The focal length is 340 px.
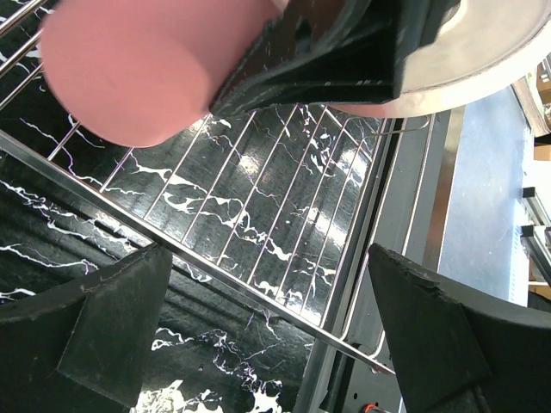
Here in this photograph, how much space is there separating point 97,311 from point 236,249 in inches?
7.51

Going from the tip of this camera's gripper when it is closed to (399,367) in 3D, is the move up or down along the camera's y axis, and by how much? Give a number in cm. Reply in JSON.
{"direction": "down", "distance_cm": 3.8}

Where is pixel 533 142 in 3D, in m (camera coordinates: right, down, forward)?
(0.729, -0.191, 0.942)

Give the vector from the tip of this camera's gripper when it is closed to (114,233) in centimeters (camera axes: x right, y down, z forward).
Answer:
(-10.4, -0.4, 7.0)

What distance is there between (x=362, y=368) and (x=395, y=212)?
0.636 ft

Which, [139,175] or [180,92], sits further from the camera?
[139,175]

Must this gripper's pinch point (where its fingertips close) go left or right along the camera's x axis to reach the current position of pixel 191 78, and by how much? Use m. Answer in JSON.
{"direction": "left", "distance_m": 0.031}

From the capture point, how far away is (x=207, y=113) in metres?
0.155

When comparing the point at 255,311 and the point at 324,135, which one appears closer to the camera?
the point at 255,311

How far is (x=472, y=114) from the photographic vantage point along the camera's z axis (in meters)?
0.659

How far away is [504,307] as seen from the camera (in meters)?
0.083

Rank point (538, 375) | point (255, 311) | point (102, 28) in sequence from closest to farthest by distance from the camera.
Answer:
point (538, 375) < point (102, 28) < point (255, 311)

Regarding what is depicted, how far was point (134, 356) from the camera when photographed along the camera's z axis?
4.41 inches

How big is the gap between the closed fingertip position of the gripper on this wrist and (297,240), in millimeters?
175

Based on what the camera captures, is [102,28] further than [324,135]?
No

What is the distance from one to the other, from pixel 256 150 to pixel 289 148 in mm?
41

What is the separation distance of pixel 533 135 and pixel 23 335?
3.944 ft

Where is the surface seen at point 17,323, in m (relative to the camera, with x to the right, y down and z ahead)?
(-0.049, 0.021, 0.062)

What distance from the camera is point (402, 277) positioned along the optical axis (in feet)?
0.385

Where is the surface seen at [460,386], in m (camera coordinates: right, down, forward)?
(0.045, 0.044, 0.082)

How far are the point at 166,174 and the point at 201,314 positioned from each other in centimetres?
10.8

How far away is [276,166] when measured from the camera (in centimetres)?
31.7

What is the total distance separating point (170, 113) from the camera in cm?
14.5

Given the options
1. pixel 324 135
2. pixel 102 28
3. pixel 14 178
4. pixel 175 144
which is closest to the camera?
pixel 102 28

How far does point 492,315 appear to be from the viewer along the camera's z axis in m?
0.074

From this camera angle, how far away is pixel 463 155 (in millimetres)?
606
